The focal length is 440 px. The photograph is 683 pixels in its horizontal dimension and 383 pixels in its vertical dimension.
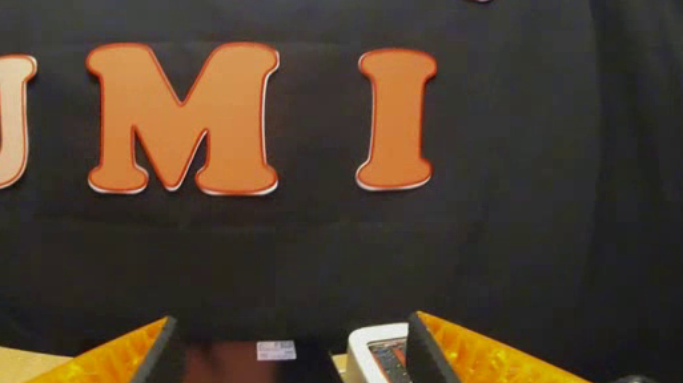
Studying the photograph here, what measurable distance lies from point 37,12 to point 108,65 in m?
0.221

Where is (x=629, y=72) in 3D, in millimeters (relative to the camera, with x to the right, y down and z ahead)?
(694, -291, 833)

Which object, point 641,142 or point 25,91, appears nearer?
point 25,91

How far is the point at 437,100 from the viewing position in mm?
822

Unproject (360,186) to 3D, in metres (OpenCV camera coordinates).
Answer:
(0.035, -0.009, 0.810)

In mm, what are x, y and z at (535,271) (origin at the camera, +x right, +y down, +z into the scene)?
(451, 222, 928)

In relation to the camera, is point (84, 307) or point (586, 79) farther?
point (586, 79)

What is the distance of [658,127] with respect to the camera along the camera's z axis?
0.792m

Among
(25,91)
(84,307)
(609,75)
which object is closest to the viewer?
(25,91)

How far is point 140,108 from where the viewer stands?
2.271ft

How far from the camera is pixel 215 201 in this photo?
2.468ft

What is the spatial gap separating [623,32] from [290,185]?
0.883 m

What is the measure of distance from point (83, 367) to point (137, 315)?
30.10 inches

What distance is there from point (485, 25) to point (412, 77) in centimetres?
23.0

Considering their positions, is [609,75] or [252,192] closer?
[252,192]

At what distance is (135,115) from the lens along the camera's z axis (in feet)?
2.270

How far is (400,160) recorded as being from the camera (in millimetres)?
821

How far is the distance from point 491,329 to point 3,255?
1.077 meters

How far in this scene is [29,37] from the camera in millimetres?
628

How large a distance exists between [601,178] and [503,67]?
40.1cm

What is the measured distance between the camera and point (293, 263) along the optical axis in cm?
80.2

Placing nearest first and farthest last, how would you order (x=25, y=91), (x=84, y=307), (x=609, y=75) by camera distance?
(x=25, y=91)
(x=84, y=307)
(x=609, y=75)

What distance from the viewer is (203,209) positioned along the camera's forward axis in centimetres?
75.0
